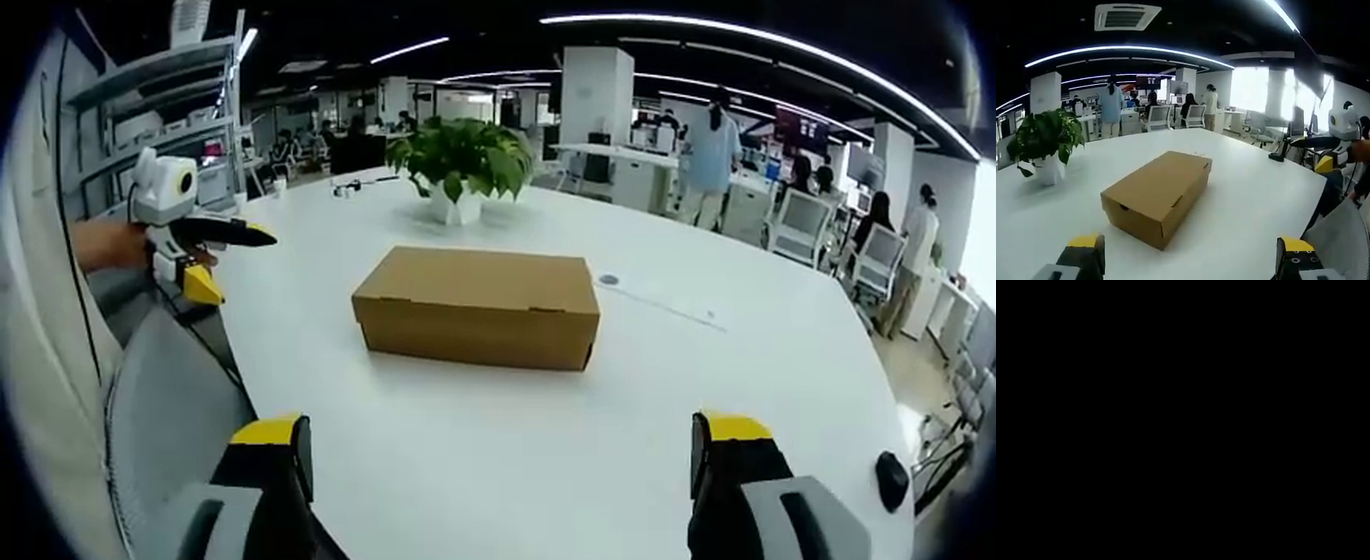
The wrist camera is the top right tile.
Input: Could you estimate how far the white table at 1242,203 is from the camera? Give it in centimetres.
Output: Roughly 39.0 centimetres
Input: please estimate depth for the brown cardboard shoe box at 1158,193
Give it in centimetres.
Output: Roughly 28.7 centimetres
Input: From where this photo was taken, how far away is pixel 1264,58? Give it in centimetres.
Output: Roughly 385.5 centimetres
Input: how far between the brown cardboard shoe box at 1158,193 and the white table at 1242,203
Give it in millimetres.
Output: Roughly 256 millimetres
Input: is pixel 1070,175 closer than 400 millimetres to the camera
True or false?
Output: False
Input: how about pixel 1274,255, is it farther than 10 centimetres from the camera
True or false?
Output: True
